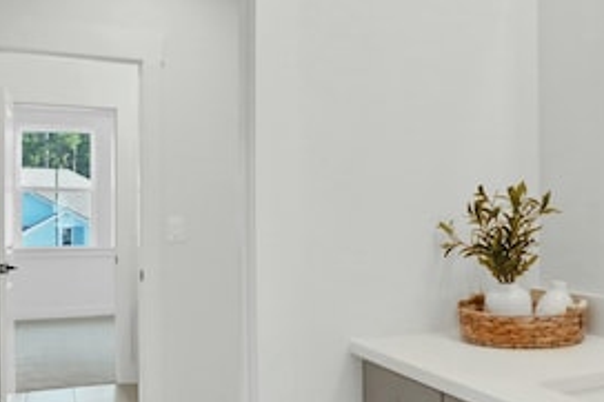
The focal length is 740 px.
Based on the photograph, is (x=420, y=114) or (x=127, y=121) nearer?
(x=420, y=114)

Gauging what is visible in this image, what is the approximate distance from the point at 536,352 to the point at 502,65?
820mm

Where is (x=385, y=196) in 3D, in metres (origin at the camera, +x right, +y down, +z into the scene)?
(0.21, -0.01, 1.83)

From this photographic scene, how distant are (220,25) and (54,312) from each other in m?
5.70

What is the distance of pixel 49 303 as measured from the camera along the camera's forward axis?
8888 mm

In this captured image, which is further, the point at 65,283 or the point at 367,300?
the point at 65,283

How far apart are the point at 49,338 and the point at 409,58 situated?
667cm

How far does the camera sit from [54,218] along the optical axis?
359 inches

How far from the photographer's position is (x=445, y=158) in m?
1.89

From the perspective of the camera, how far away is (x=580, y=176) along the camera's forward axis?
6.07ft

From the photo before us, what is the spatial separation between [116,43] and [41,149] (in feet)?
17.7

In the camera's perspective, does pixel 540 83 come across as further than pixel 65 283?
No

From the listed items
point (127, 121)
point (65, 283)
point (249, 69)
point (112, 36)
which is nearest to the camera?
point (249, 69)

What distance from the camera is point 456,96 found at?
1913mm

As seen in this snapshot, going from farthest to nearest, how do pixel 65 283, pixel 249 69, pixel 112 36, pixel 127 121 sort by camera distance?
1. pixel 65 283
2. pixel 127 121
3. pixel 112 36
4. pixel 249 69

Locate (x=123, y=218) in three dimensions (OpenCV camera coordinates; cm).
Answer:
(-120, 13, 554)

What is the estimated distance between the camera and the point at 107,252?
914 centimetres

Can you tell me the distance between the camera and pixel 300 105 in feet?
5.81

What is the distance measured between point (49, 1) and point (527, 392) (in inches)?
131

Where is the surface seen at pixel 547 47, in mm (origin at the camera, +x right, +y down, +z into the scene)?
(685, -432, 1978)

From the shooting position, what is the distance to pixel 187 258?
4.11m

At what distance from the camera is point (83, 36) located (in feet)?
12.7

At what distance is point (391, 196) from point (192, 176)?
2416 mm
